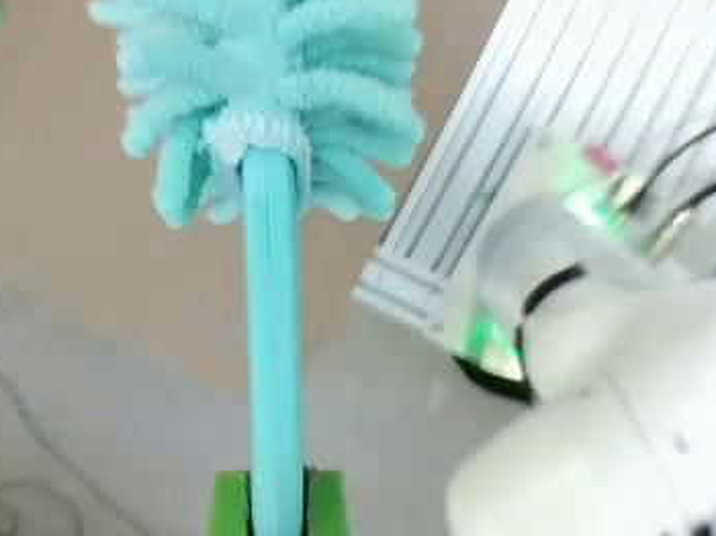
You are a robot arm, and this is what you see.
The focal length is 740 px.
Give me the direct distance from the brown bench located at (46,148) to the spot at pixel (518,148). I need it in centimeters. Number only.
=> 43.1
Let me know the depth of the brown bench located at (46,148). I need it in centimeters. Number only.
=> 57.4
What is the distance between the spot at pixel (361,483) and the spot at pixel (406,404), measured point to point (centimeters)? Number only.
=> 22.8
Say the depth of the spot at pixel (577,172). I need it in centimeters. Number only.
=> 69.1
